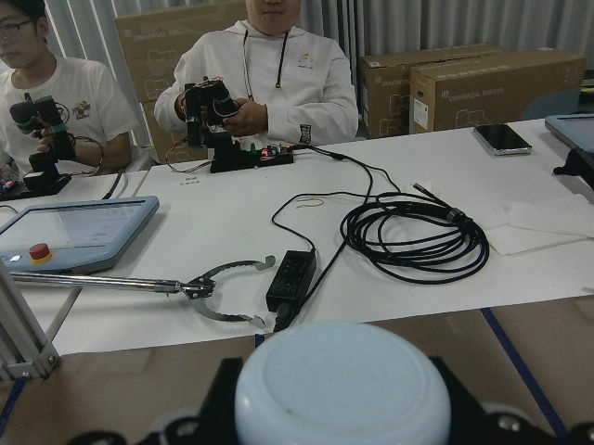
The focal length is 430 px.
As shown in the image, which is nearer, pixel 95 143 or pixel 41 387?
pixel 41 387

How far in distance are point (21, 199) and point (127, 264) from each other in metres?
0.46

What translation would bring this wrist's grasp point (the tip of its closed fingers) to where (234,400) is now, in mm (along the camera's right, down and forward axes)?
(-31, -5, -33)

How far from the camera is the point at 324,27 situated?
3.03 metres

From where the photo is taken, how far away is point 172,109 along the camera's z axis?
1345 millimetres

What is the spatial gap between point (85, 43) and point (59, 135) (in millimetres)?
2377

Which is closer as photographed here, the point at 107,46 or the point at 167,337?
the point at 167,337

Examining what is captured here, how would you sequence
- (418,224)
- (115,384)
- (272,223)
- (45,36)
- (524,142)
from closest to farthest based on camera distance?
(115,384), (418,224), (272,223), (524,142), (45,36)

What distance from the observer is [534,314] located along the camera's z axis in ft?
1.45

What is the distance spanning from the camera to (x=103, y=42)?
115.66 inches

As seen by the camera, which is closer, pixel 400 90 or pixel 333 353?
pixel 333 353

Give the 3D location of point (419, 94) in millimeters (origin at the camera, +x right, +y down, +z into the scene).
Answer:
(734, -786, 2639)

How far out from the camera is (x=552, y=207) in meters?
0.73

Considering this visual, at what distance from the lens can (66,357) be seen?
45.2cm

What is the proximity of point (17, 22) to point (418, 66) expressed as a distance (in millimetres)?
2230

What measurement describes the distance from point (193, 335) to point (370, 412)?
19.74 inches

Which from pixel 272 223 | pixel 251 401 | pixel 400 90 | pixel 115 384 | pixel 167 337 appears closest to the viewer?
pixel 251 401

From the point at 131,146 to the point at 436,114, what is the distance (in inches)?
69.35

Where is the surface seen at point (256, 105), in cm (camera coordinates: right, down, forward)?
(-11.7, -32.6, 119.8)

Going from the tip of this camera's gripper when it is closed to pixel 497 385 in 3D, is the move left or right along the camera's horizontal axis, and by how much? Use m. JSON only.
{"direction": "right", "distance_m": 0.162}

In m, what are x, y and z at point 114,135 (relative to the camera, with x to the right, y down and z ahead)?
(-0.592, -0.279, 1.387)

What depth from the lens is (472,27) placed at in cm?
310.6

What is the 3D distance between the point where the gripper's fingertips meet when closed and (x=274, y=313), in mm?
435

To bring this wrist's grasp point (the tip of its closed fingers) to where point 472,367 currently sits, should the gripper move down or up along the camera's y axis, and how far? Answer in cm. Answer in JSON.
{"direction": "down", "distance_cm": 7.6}

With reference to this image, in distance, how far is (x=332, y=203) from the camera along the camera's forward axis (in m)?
0.83

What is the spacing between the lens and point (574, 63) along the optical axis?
2.48 meters

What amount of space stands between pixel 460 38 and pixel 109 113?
2702mm
